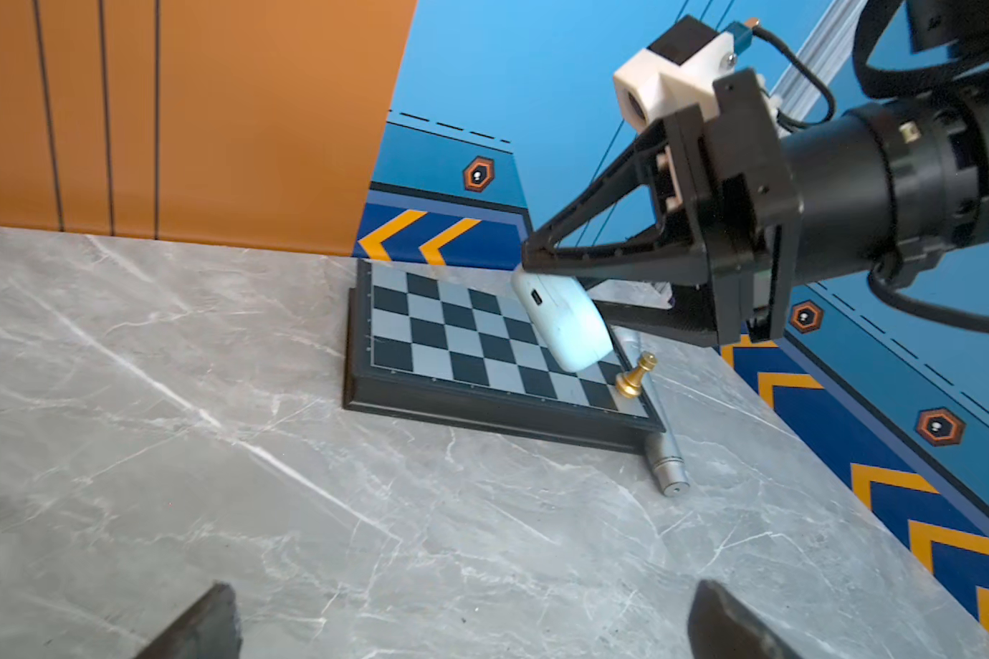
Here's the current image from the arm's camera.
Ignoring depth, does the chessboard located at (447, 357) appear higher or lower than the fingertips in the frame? higher
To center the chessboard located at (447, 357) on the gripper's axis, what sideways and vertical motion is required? left by 1.2 centimetres, down by 12.5 centimetres
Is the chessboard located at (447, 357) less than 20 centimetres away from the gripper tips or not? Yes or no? no
